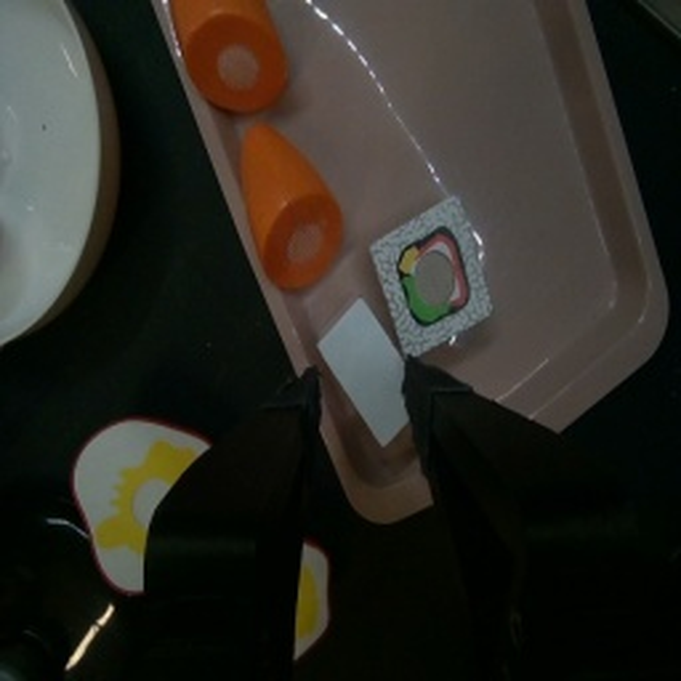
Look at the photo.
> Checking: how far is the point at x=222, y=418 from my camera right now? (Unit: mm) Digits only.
198
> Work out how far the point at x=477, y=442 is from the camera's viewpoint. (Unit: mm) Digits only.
93
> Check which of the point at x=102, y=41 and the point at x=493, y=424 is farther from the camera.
point at x=102, y=41
